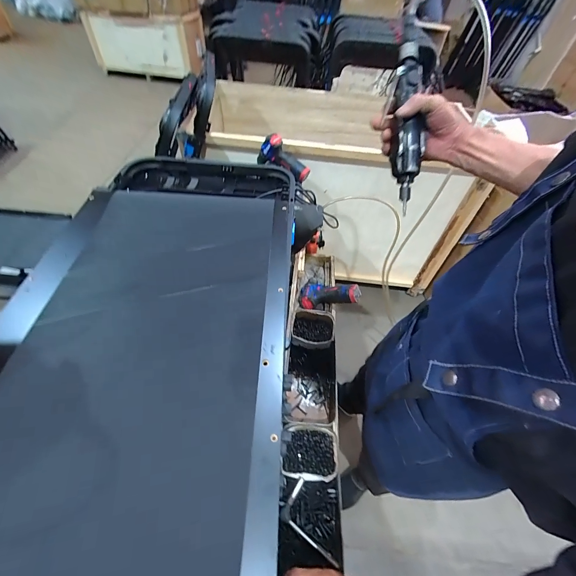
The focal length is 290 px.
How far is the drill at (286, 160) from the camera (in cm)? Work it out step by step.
Endpoints: (260, 147), (310, 170)
Actual size ≈ 20.4 cm
Size in the image = √((310 − 260)² + (170 − 147)²) = 55 px
Depth = focal length × actual size / size in the image = 290 × 20.4 / 55 = 107.6 cm
